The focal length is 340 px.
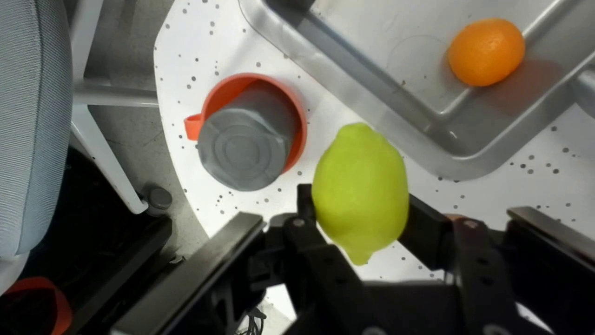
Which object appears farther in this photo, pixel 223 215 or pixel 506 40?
pixel 223 215

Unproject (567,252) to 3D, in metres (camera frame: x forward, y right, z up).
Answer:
(0.102, 0.081, -0.025)

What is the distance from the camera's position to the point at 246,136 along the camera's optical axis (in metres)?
0.155

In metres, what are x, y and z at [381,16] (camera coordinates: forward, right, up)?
(0.238, 0.059, 0.106)

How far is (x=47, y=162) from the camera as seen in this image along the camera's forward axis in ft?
1.362

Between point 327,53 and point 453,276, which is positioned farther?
point 327,53

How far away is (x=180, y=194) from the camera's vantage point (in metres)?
0.906

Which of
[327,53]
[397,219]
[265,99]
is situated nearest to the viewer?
[397,219]

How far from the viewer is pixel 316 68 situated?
19.2 centimetres

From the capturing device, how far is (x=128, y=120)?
863 mm

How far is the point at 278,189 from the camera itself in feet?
0.776

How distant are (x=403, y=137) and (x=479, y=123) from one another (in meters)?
0.054

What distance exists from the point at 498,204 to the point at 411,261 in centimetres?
6.7

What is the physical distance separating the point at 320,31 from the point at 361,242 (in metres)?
0.161

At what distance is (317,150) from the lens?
0.222 m

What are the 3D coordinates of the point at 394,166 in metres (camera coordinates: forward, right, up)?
(0.137, 0.039, 0.001)

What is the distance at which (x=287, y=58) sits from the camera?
0.201m

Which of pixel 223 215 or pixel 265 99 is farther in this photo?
pixel 223 215

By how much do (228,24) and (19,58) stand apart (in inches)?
11.62

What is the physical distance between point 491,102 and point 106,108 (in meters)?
0.896

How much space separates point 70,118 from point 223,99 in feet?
1.076

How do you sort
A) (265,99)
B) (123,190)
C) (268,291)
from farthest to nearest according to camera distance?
(123,190) → (268,291) → (265,99)

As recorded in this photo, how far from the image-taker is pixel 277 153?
0.157 meters
